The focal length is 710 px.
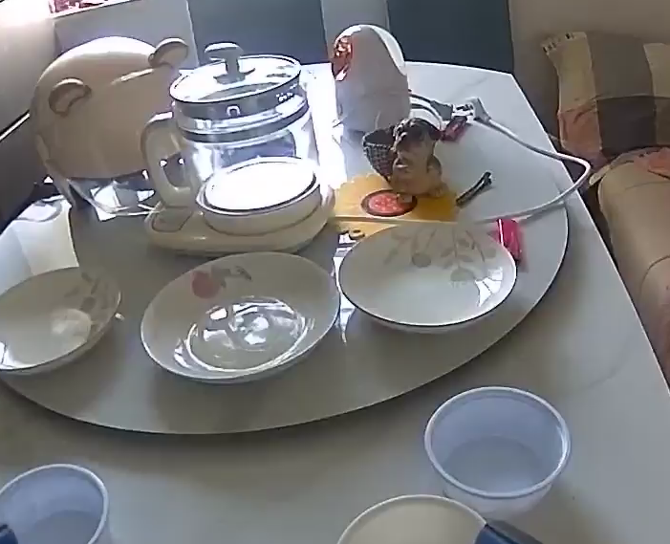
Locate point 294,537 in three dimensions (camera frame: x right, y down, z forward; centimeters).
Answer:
(-2.8, 20.4, 52.1)

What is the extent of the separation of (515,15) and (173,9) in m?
0.94

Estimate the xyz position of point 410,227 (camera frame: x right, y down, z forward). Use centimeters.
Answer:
(8.3, -5.0, 77.7)

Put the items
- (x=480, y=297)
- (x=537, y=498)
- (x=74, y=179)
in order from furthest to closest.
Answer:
(x=74, y=179), (x=480, y=297), (x=537, y=498)

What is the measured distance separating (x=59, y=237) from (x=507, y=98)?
2.507 feet

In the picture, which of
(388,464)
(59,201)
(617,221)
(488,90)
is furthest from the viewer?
(617,221)

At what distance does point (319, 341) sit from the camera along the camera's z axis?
26.72 inches

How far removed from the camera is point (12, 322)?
0.74 m

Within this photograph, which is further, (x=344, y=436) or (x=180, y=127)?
(x=180, y=127)

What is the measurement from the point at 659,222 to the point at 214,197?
109.8cm

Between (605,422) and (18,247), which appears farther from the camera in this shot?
(18,247)

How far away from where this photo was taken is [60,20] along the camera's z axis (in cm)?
189.3

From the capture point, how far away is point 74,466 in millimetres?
548

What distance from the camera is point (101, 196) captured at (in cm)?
101.5

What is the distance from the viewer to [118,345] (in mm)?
716

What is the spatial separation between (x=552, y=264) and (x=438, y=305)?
0.15 metres

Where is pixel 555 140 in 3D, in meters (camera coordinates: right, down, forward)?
(0.627, -0.381, 1.931)

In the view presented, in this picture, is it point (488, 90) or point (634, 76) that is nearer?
point (488, 90)

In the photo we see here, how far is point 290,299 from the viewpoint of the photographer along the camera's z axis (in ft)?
2.35

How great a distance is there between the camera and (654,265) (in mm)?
1396

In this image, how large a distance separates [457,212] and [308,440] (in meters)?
0.38

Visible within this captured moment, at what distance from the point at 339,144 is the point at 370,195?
0.18 meters

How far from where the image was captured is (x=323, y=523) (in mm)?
530
